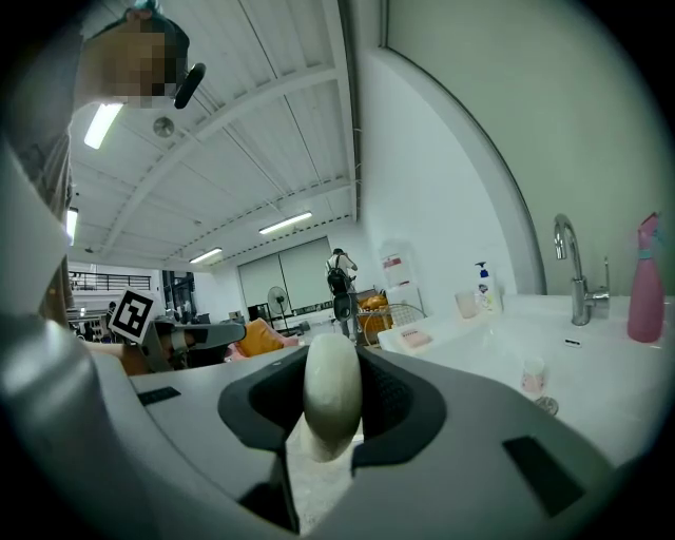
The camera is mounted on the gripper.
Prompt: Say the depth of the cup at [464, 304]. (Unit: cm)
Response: 53 cm

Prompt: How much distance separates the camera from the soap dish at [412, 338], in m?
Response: 0.53 m

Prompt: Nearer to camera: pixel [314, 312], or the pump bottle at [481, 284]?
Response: the pump bottle at [481, 284]

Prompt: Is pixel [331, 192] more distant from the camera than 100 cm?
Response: yep

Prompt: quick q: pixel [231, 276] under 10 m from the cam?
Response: yep

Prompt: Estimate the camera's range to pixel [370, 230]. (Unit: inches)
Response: 135 in

